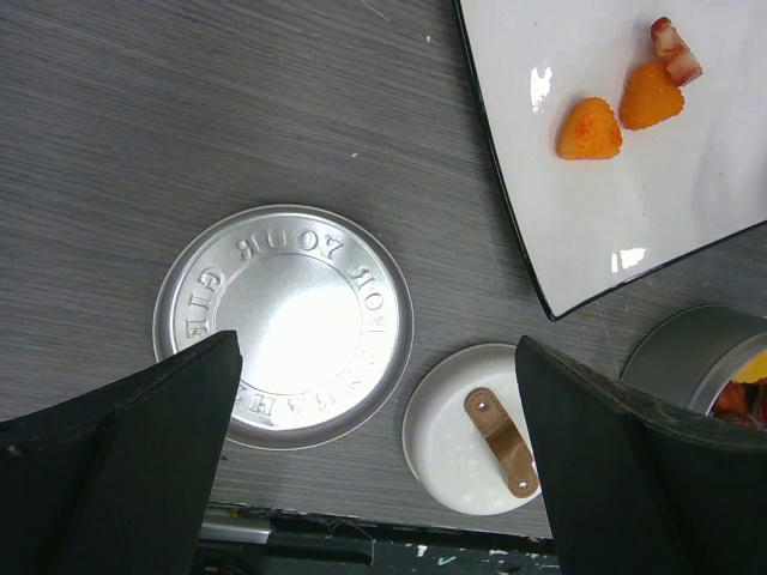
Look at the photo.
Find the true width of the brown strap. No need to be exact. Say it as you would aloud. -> Eighteen millimetres.
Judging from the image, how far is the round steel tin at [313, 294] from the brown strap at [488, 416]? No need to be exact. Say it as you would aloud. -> One hundred twenty-three millimetres.
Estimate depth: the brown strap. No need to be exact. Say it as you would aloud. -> Two hundred seventy-one millimetres.
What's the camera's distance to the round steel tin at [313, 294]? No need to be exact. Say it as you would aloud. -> Two hundred sixty-four millimetres.
